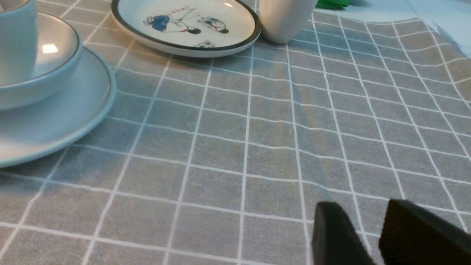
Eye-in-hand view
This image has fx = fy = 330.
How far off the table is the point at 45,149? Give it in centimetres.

1.9

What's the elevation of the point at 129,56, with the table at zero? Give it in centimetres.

0.0

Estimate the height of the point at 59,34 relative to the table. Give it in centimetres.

4.8

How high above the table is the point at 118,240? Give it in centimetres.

0.0

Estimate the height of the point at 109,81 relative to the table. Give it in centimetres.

1.8

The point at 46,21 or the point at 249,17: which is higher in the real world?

point at 46,21

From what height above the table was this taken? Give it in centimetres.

21.7

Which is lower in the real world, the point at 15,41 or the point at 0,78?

point at 0,78

